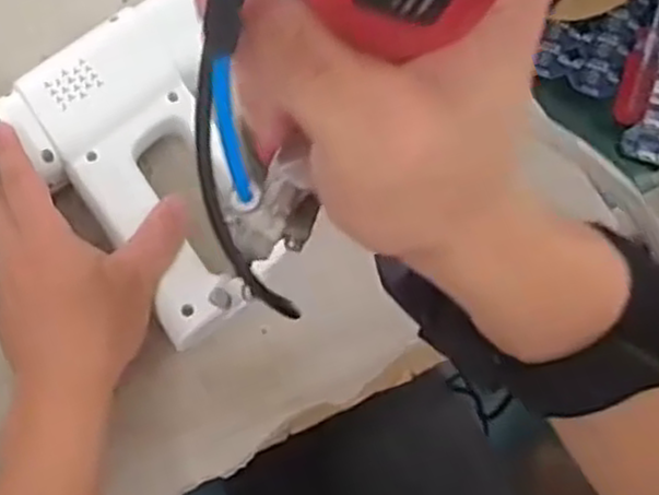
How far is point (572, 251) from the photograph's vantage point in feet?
0.796

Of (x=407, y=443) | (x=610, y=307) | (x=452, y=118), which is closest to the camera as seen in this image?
(x=452, y=118)

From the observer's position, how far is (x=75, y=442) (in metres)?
0.349

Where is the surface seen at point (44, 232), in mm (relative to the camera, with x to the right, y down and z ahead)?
(-143, -7, 370)

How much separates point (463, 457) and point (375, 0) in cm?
45.0

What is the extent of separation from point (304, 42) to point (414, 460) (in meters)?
0.442

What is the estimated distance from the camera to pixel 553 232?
0.784 feet

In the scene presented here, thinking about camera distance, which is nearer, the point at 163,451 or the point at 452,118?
the point at 452,118

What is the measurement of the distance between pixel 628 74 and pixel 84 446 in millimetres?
392

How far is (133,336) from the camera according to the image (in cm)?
37.7

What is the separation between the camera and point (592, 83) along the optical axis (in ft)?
1.685

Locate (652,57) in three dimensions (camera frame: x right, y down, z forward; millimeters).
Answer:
(194, -119, 507)

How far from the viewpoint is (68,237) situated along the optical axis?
37.2 centimetres

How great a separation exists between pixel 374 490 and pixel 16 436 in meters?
0.291

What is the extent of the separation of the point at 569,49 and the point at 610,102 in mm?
41

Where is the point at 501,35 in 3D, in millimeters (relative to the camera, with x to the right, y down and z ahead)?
(41, -53, 195)

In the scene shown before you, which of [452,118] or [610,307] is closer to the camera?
[452,118]

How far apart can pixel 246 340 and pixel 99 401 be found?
0.111 metres

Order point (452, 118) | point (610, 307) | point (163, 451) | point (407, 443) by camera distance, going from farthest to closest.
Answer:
point (407, 443) > point (163, 451) > point (610, 307) > point (452, 118)

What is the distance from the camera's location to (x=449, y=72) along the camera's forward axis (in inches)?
7.39

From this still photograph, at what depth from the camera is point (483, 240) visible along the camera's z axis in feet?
0.748

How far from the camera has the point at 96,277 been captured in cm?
36.1

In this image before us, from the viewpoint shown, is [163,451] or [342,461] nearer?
[163,451]
